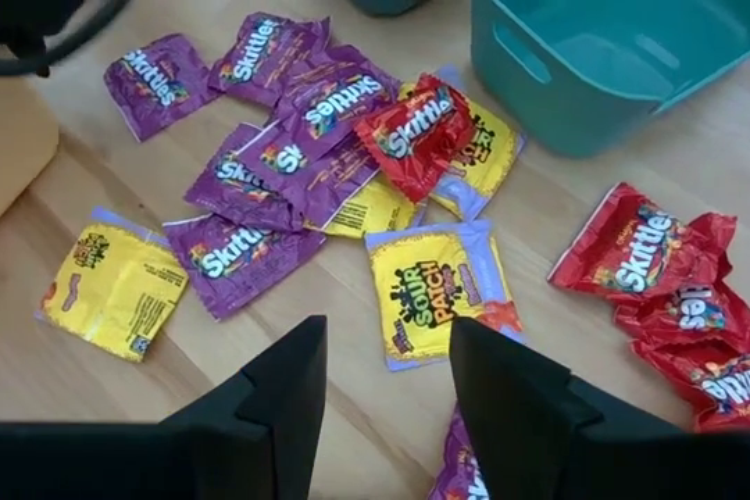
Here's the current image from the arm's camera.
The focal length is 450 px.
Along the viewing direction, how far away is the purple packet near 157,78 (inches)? 13.1
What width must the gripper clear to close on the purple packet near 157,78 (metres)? 0.069
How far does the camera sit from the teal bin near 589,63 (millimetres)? 315
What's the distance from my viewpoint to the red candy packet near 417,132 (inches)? 10.3
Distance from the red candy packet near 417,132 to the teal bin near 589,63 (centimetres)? 15.6
